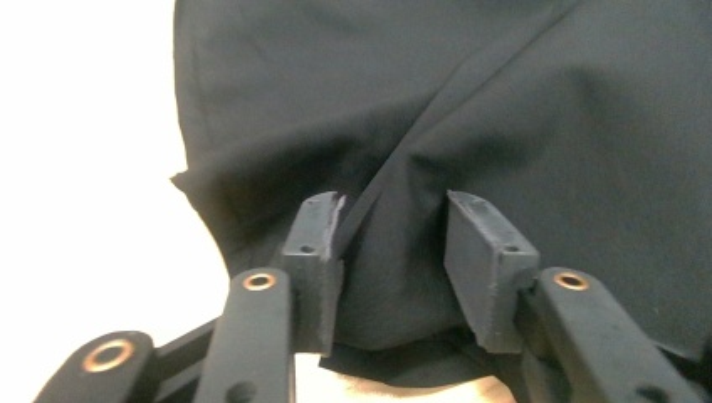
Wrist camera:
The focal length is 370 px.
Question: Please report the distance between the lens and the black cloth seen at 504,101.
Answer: Estimated at 12.4 cm.

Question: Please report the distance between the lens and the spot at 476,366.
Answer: Estimated at 9.9 cm.

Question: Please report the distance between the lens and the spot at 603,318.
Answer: Estimated at 5.9 cm.

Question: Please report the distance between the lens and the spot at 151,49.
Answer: Estimated at 21.3 cm.

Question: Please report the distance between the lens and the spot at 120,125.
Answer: Estimated at 17.9 cm.

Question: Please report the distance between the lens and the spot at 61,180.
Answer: Estimated at 16.1 cm.

